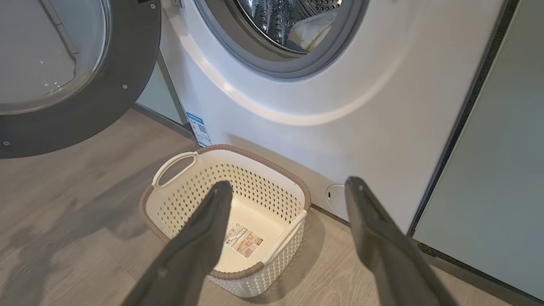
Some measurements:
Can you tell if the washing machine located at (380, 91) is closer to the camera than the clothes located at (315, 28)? yep
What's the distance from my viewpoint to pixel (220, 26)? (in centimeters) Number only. 48.9
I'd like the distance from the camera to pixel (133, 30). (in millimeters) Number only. 483
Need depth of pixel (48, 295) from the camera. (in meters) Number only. 0.572
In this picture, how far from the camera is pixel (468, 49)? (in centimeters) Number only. 25.6
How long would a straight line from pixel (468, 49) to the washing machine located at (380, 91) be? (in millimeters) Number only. 108
